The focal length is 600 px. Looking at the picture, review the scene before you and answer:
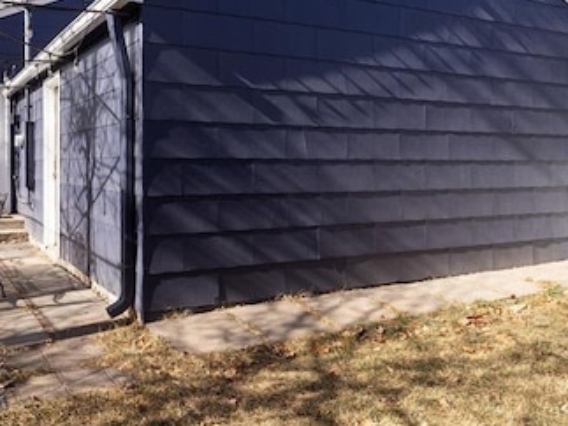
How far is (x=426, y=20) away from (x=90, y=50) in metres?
3.55

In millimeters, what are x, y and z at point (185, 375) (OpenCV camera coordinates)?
(-638, 1042, 3785)

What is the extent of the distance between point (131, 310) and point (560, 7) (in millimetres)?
6369

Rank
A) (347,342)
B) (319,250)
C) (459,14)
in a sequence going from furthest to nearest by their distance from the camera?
(459,14), (319,250), (347,342)

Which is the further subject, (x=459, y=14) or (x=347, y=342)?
(x=459, y=14)

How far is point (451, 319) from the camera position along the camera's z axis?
5268 mm

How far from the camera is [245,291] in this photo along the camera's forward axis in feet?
17.8

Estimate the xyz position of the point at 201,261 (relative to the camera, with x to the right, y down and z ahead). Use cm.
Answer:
(-73, 42, 512)

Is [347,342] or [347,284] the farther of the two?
[347,284]

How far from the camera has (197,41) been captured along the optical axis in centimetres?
502

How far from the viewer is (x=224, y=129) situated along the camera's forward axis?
5194 millimetres

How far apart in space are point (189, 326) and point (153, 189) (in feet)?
3.79

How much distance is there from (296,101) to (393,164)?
53.6 inches

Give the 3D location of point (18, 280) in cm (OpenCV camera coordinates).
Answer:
(-291, 74, 617)

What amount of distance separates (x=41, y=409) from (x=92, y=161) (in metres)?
3.27

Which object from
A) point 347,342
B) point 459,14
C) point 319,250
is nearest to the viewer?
point 347,342

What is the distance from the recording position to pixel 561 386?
3836 millimetres

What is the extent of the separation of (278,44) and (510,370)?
3.27m

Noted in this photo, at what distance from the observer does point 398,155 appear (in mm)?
6469

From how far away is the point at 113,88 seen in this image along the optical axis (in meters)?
5.28

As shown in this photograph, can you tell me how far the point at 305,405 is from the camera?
3.40 meters

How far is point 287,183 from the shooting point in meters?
5.63
